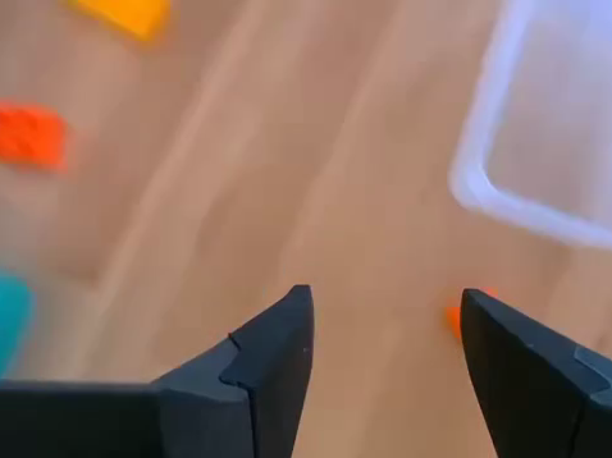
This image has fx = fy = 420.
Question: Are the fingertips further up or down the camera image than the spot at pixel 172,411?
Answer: up

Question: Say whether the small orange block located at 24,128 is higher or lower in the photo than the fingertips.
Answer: higher

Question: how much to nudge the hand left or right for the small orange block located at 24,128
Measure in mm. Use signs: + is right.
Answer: -196

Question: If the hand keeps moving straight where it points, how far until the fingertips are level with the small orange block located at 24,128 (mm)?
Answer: 146

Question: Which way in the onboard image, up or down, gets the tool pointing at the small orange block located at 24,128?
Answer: up

